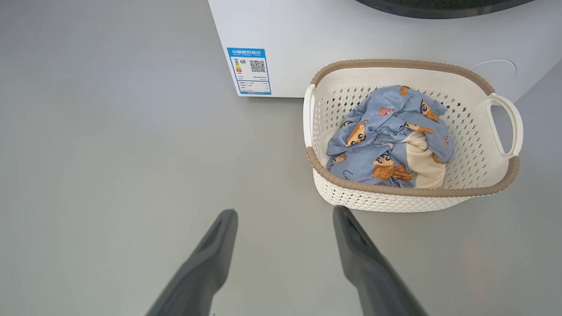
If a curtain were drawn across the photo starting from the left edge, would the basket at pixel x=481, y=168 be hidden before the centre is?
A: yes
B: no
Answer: B
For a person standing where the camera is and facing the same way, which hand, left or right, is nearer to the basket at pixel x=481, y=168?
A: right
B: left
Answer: A
